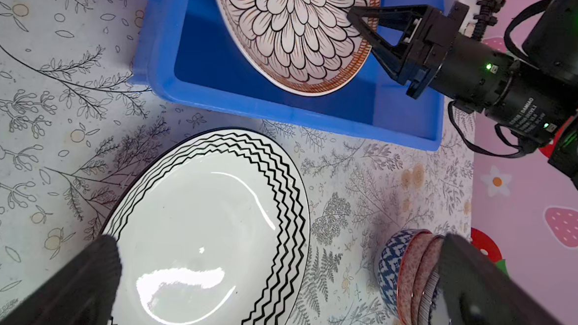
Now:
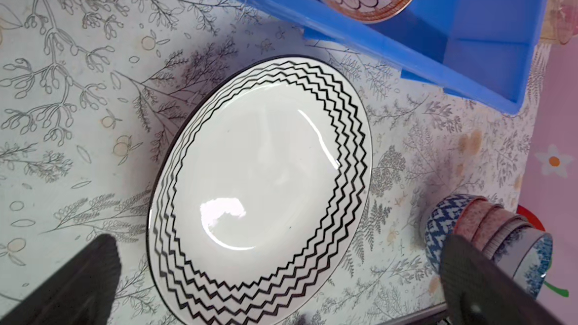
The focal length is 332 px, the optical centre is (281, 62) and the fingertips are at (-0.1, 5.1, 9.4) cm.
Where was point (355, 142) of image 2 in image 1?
[291, 198]
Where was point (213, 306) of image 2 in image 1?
out of view
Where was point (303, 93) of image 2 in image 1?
[236, 158]
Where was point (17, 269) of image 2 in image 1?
out of view
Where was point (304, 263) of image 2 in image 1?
out of view
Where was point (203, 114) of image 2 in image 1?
[134, 196]
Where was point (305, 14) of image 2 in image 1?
[213, 104]
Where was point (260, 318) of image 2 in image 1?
out of view
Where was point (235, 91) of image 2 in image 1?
[165, 169]
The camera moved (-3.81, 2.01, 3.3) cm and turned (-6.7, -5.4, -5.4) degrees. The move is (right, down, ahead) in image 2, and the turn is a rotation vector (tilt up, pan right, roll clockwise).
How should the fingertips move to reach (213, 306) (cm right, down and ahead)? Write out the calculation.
In image 1: out of view, so can't triangulate
Depth by eye ≈ 25.3 cm
Right of the camera ≈ -5.1 cm
Down from the camera ≈ 17.4 cm
Offset = (right, down, depth) − fingertips = (-5.1, 17.4, 25.3) − (-0.1, 5.1, 9.4) = (-5.0, 12.3, 15.9) cm
Between the fingers? no
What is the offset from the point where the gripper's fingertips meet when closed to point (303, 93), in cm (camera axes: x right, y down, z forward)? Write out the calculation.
In image 1: (236, 158)
Lens distortion: small
With the camera's turn undone = (236, 158) rotated by (6.7, 5.4, 5.4) degrees = (262, 113)
Disparity in x = 262 − 303 = -41 px
Pixels from centre = 262 − 281 = -19 px
Depth = (focal length × move right − pixels from centre × move ahead) / disparity = (332 × (-3.81) − (-19) × 3.3) / (-41) = (-1264.92 − (-62.7)) / (-41) = -1202.22 / (-41) = 29.3 cm
Right of the camera = (x − centre x) × depth / focal length = (303 − 281) × 29.3 / 332 = 1.9 cm
Down from the camera = (y − centre y) × depth / focal length = (93 − 62) × 29.3 / 332 = 2.7 cm
Offset = (right, down, depth) − fingertips = (1.9, 2.7, 29.3) − (-0.1, 5.1, 9.4) = (2.0, -2.4, 19.9) cm
Between the fingers? no
